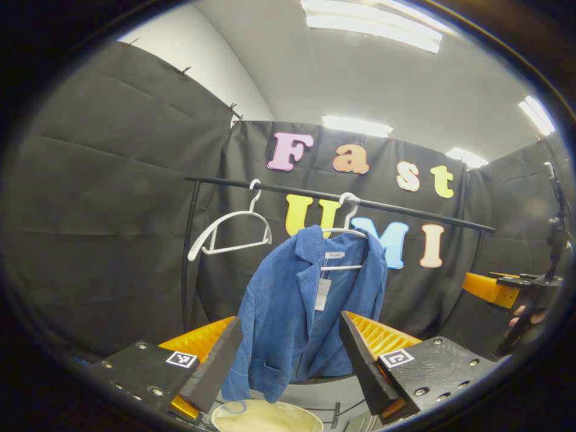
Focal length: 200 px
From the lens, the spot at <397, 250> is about 995 millimeters away.
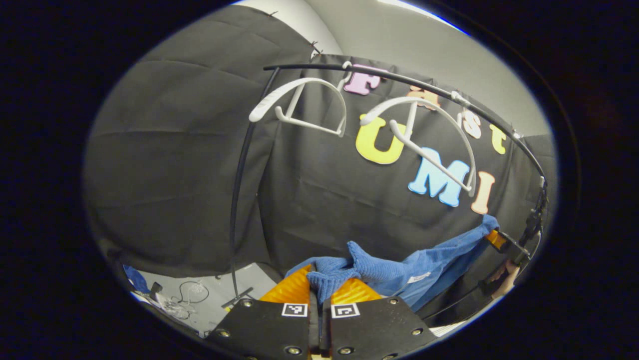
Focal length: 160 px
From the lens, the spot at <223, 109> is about 607 millimeters away.
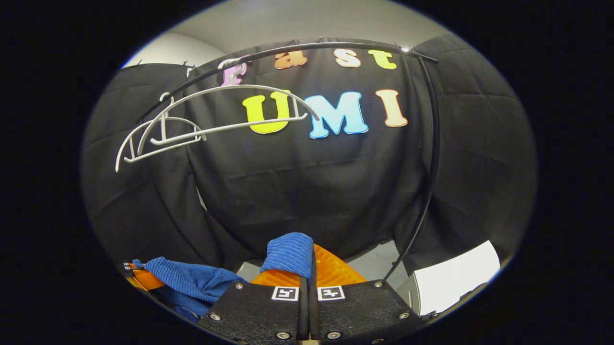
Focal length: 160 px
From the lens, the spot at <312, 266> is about 100 millimeters away.
